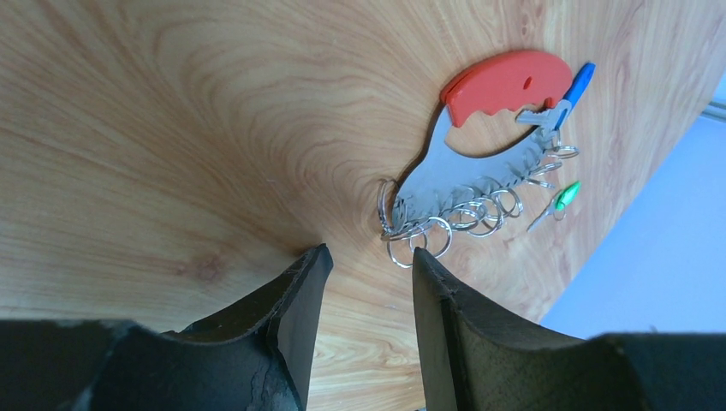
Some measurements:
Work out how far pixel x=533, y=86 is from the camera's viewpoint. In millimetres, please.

Roughly 188 mm.

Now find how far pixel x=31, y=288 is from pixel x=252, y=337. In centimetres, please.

Roughly 6.3 cm.

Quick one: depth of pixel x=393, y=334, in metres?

Roughly 0.249 m.

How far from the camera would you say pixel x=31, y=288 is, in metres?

Roughly 0.087 m.

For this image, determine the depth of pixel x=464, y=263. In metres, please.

Roughly 0.272 m.

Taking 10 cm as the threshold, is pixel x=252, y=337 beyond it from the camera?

No.

